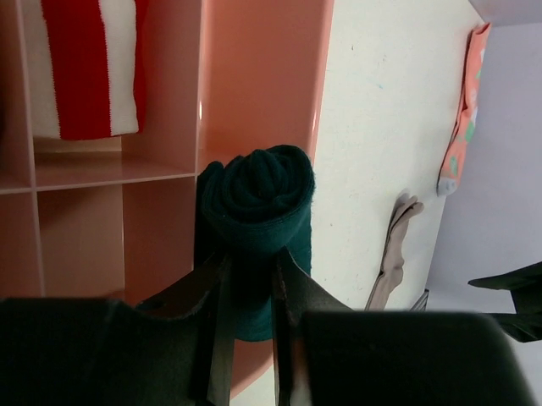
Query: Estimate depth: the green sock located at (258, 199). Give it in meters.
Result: About 0.126 m
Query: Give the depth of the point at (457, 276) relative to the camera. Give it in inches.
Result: About 36.0 in
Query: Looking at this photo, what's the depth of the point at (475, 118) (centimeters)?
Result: About 79.0 cm
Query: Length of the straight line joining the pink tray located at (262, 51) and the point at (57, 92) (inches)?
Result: About 4.1 in
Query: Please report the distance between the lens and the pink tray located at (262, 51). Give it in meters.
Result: About 0.179 m
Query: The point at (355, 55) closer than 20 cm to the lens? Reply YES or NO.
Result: NO
